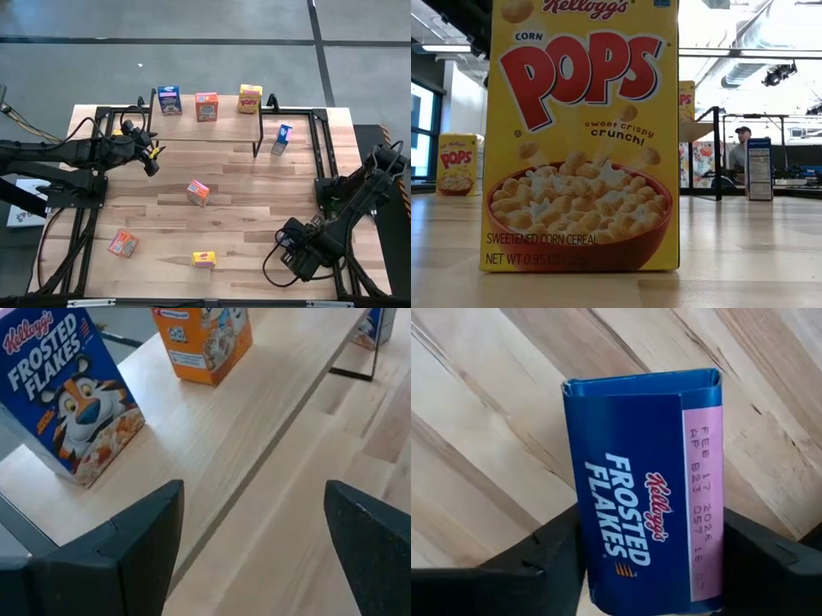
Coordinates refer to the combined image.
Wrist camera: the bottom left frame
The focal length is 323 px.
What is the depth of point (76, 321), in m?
0.189
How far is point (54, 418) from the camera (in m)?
0.194
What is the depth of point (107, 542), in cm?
6.4
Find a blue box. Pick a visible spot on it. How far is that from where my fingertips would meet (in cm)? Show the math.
Where the fingertips would meet: pixel (259, 496), depth ≈ 11.0 cm
Blue box: pixel (47, 387), depth ≈ 18.4 cm
Forward = object depth - fingertip depth = 18.4 - 11.0 = 7.4 cm
Right of the fingertips ≈ -11.5 cm
Down from the fingertips ≈ -4.9 cm
Straight-line distance = √(forward² + right² + down²) = √(7.4² + (-11.5)² + (-4.9)²) = 14.5 cm
